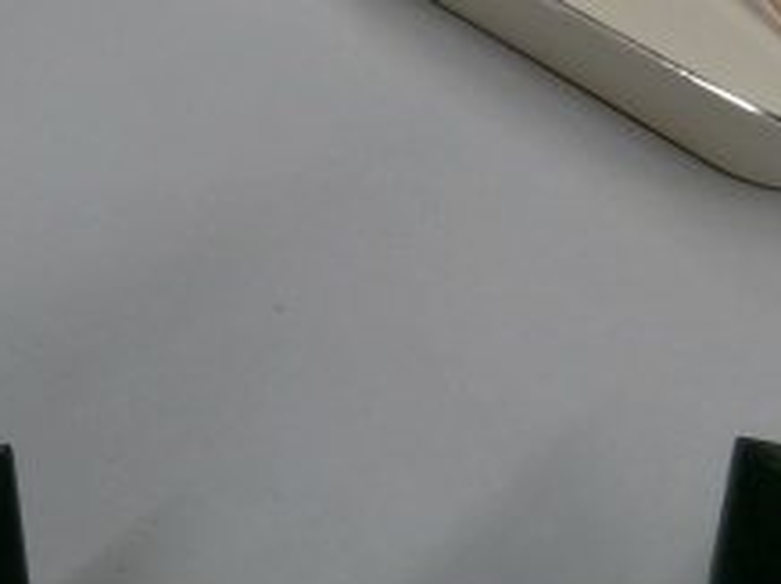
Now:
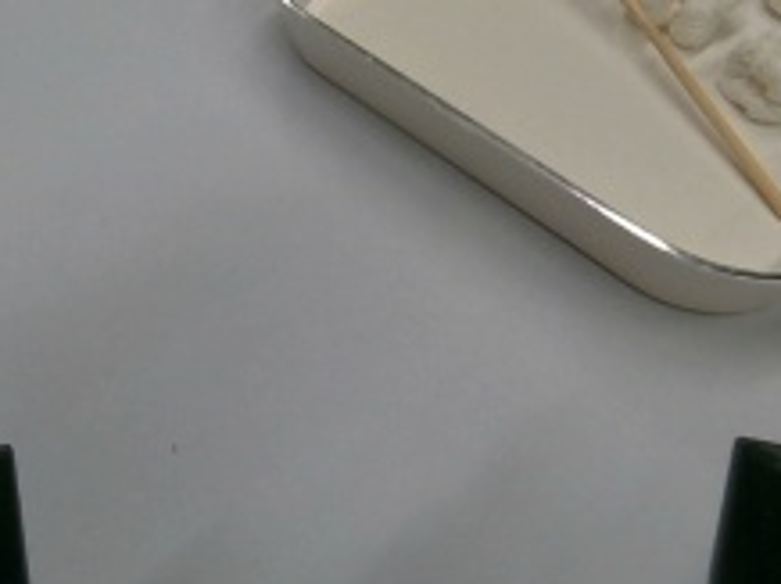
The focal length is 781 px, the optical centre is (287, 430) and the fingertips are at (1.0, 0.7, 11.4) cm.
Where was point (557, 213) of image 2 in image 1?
[639, 91]
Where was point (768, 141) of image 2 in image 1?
out of view
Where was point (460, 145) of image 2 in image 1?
[541, 31]
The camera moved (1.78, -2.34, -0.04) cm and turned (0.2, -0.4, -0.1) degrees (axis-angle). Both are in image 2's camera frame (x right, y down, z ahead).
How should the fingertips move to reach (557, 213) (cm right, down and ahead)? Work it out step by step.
Same point in image 1: (639, 91)
Lens distortion: small
Corrected for the turn = (639, 91) rotated by (-0.2, 0.4, 0.1) degrees = (646, 94)
Parallax in y = 94 - 213 = -119 px
Pixels from centre = 94 - 430 = -336 px
Depth = (focal length * move down - pixels from centre * move ahead) / parallax = (781 * (-2.34) - (-336) * (-0.04)) / (-119) = (-1827.54 - 13.44) / (-119) = -1840.98 / (-119) = 15.5 cm
Right of the camera = (x - centre x) * depth / focal length = (557 - 287) * 15.5 / 781 = 5.4 cm
Down from the camera = (y - centre y) * depth / focal length = (213 - 430) * 15.5 / 781 = -4.3 cm
Offset = (right, down, depth) - fingertips = (5.4, -4.3, 15.5) - (1.0, 0.7, 11.4) = (4.4, -5.0, 4.1) cm
Between the fingers? no
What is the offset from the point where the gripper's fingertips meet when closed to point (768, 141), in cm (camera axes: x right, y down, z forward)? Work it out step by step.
Same point in image 1: out of view, so can't triangulate
Depth by eye ≈ 17.8 cm
Right of the camera ≈ 11.1 cm
Down from the camera ≈ -6.7 cm
Offset = (right, down, depth) - fingertips = (11.1, -6.7, 17.8) - (1.0, 0.7, 11.4) = (10.1, -7.4, 6.4) cm
Between the fingers? no
